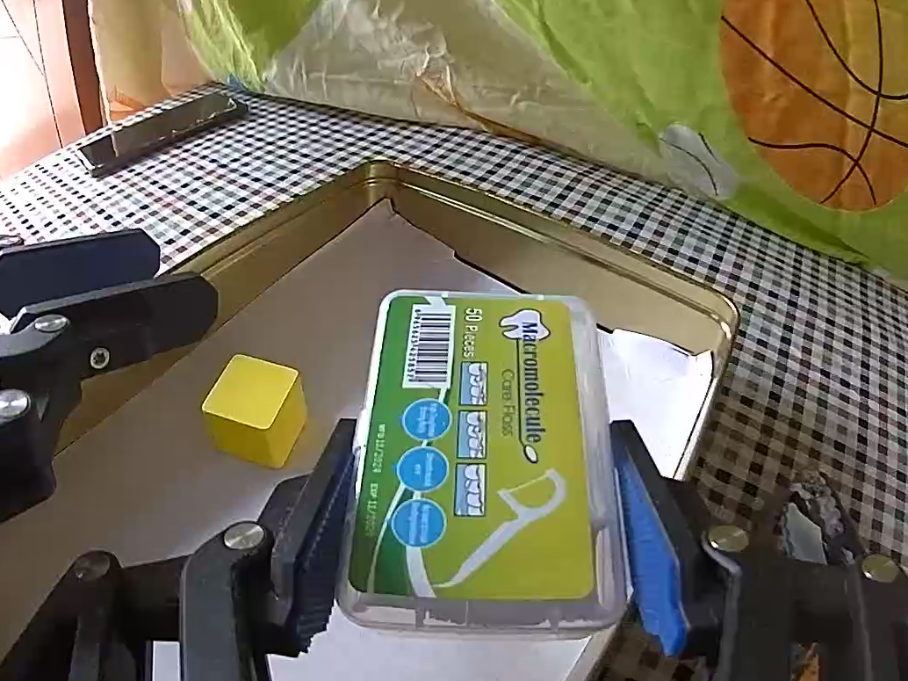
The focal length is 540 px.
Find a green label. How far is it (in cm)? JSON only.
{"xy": [473, 494], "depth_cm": 9.2}
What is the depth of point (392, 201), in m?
0.29
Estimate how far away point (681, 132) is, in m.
0.33
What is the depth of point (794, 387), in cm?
23.9
